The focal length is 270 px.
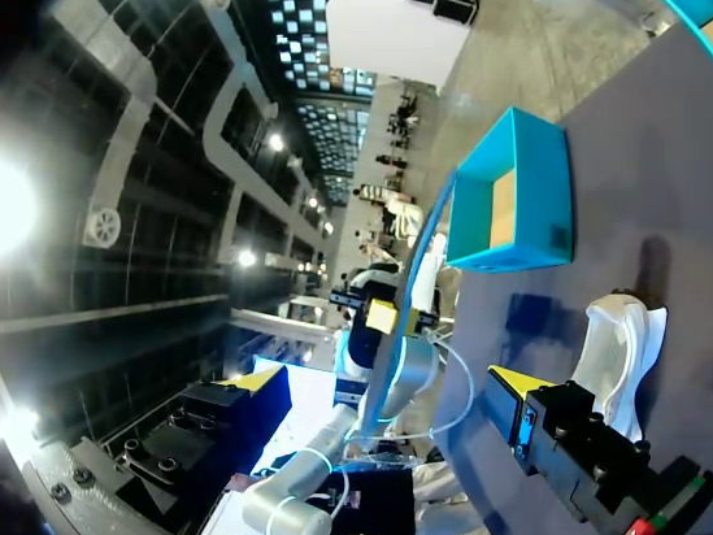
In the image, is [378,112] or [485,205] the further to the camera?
[378,112]

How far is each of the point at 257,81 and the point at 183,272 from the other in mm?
4545

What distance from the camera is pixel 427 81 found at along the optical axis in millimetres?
4994

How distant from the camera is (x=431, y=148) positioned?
5.261 m

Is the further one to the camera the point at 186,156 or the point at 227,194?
the point at 227,194

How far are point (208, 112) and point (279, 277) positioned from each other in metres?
4.841

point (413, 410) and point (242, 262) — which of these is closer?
point (413, 410)

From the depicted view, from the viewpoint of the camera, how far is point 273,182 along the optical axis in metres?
7.194

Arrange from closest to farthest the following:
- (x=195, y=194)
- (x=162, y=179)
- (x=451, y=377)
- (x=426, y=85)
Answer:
(x=451, y=377) → (x=162, y=179) → (x=195, y=194) → (x=426, y=85)

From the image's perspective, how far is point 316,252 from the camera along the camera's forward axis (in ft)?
25.356

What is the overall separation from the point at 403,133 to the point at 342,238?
10.947 feet

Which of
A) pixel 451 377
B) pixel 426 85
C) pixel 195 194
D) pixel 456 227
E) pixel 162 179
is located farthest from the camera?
pixel 426 85

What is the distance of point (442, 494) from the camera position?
0.832 m

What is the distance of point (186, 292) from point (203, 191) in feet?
7.027

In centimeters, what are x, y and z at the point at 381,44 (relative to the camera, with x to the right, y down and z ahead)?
(33.3, -451.0, 416.9)

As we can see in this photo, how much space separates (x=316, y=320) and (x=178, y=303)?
3.613m

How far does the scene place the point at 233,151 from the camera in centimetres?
533.2

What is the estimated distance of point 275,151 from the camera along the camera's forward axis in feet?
22.430

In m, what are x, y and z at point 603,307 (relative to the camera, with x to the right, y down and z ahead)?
(0.265, 0.043, 0.204)

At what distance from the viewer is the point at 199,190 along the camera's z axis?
187.75 inches

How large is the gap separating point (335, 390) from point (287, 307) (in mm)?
5742

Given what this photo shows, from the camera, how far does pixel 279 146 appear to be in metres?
6.913

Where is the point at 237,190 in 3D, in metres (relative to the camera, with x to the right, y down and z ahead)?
(-2.869, -1.812, 5.885)
